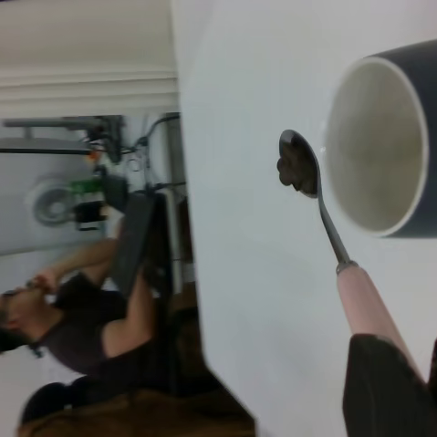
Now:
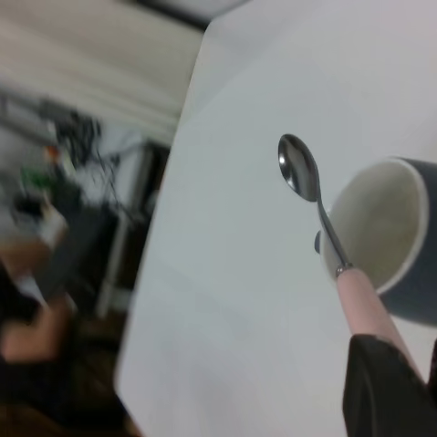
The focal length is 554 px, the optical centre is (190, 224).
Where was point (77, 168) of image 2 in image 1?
[116, 163]
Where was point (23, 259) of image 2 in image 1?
[100, 263]
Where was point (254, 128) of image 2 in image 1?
[243, 64]
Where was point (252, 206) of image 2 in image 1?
[269, 148]
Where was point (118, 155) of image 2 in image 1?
[145, 138]
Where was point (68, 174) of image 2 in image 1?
[111, 171]
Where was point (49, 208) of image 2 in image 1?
[107, 208]
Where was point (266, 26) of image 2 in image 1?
out of view
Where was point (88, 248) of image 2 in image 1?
[147, 236]
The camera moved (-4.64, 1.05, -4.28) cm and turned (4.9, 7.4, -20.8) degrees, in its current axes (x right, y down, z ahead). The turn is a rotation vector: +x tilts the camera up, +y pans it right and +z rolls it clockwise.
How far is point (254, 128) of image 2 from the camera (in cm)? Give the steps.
Match in image 1: (243, 64)
Lens distortion: small
Corrected for the turn = (243, 64) rotated by (-4.9, -7.4, 20.8) degrees = (216, 130)
Shift in x = 216 - 254 = -38 px
Pixels from centre = 216 - 190 = 26 px
Depth = (focal length * move right - pixels from centre * move ahead) / shift = (554 * (-4.64) - 26 * (-4.28)) / (-38) = (-2570.56 - (-111.28)) / (-38) = -2459.28 / (-38) = 64.7 cm
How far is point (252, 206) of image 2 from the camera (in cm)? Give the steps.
Match in image 1: (269, 148)
Lens distortion: small
Corrected for the turn = (269, 148) rotated by (-4.9, -7.4, 20.8) degrees = (211, 215)
Shift in x = 211 - 252 = -41 px
Pixels from centre = 211 - 190 = 21 px
Depth = (focal length * move right - pixels from centre * move ahead) / shift = (554 * (-4.64) - 21 * (-4.28)) / (-41) = (-2570.56 - (-89.88)) / (-41) = -2480.68 / (-41) = 60.5 cm
